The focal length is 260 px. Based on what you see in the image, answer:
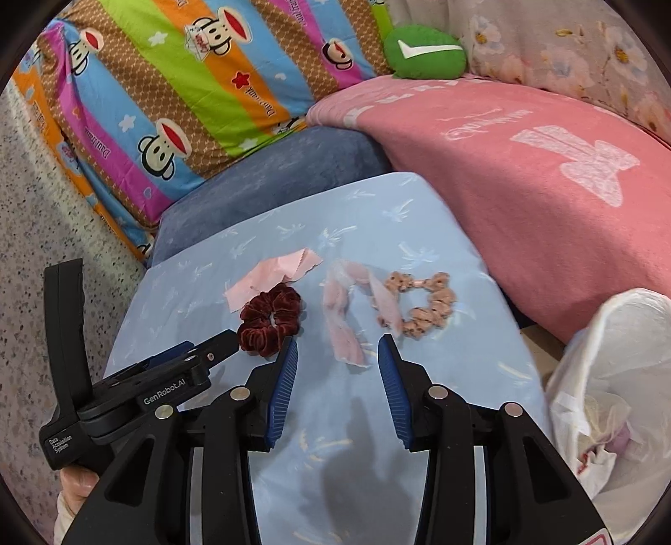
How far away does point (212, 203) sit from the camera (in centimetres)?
63.6

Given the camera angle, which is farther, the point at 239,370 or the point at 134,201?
the point at 134,201

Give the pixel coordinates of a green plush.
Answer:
(423,53)

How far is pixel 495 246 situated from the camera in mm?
380

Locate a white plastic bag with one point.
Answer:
[607, 377]

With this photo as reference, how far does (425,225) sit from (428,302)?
0.382ft

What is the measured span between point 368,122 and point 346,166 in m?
0.134

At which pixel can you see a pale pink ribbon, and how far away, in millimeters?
(340,321), 238 millimeters

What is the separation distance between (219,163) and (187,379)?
916 mm

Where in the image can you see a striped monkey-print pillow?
[168,84]

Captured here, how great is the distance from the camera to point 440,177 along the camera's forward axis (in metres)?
0.437

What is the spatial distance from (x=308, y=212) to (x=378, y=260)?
6.82 inches

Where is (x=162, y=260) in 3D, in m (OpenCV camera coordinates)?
(-0.445, -0.054, 0.555)

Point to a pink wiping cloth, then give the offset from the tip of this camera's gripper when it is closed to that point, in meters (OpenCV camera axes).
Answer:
(273, 275), offset (-0.082, -0.045, 0.194)

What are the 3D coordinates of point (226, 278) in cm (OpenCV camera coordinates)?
(-16.8, -0.5, 37.0)

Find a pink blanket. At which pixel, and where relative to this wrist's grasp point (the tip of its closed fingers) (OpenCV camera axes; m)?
(524, 176), offset (0.247, -0.177, 0.130)

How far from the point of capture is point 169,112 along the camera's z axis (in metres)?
0.591

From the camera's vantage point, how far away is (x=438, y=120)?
410mm

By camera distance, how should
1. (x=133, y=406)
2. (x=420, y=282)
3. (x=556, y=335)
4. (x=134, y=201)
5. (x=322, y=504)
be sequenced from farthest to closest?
1. (x=134, y=201)
2. (x=556, y=335)
3. (x=420, y=282)
4. (x=322, y=504)
5. (x=133, y=406)

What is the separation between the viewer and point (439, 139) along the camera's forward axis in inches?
15.08

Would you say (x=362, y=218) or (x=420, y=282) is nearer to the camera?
(x=420, y=282)

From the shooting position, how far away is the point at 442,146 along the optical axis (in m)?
0.380

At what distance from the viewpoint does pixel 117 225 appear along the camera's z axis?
683 millimetres
